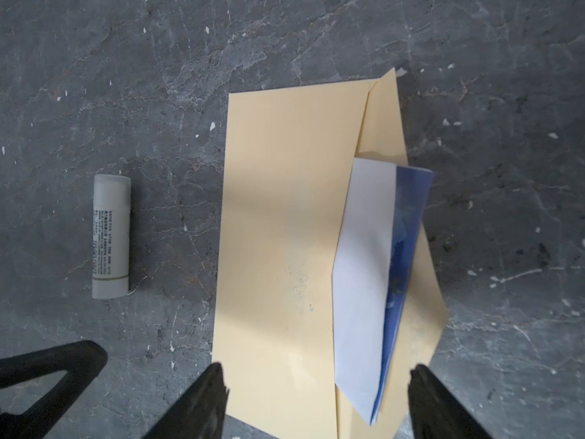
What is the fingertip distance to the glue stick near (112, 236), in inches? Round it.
9 in.
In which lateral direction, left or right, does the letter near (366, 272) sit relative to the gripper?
Right.
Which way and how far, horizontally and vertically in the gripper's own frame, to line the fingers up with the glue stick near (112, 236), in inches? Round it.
Left 7 in and down 1 in.
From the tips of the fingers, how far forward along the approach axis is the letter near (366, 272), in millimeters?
64 mm.
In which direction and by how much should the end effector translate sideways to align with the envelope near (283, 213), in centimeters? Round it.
Left 2 cm.
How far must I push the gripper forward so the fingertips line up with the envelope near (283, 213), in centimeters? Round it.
10 cm.
